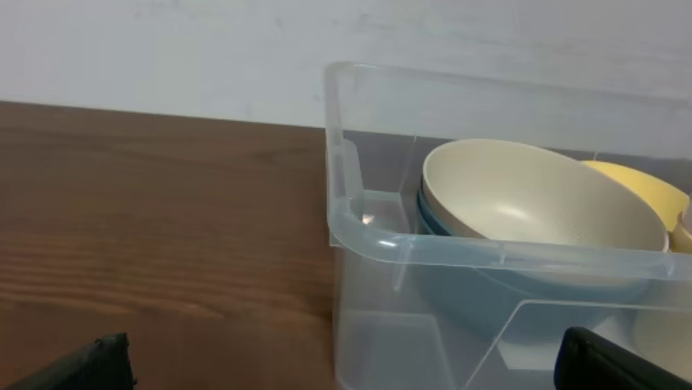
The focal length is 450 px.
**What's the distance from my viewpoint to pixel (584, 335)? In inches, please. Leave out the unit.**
3.4

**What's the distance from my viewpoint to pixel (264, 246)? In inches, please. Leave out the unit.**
15.2

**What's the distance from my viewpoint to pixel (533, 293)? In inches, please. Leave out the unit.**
8.8

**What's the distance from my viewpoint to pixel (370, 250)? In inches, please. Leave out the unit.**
7.9

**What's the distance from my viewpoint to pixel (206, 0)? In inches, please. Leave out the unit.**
20.6

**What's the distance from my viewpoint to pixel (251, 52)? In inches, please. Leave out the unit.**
22.0

